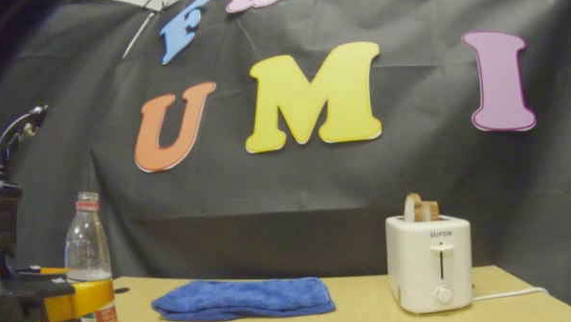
- does the toaster at (x=429, y=264) sit closer to the lens than the surface at (x=566, y=174) does
(Y/N)
= Y.
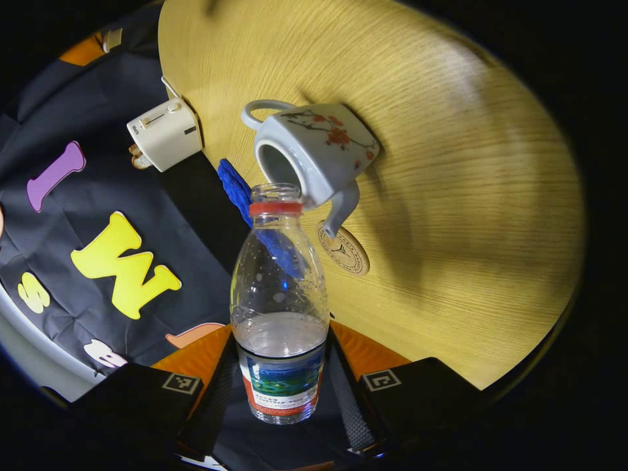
- does the toaster at (x=165, y=134) sit closer to the lens than the surface at (x=196, y=199) does
(Y/N)
= Y.
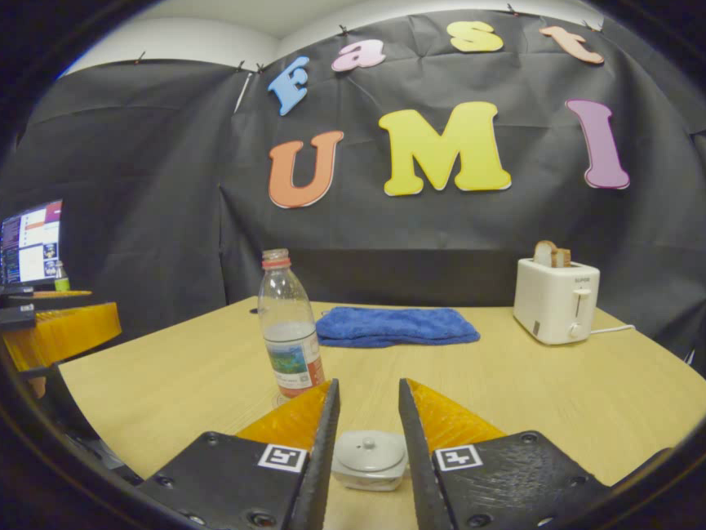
- does the teapot at (x=370, y=460) sit closer to the lens than the blue towel at (x=396, y=326) does
(Y/N)
= Y.
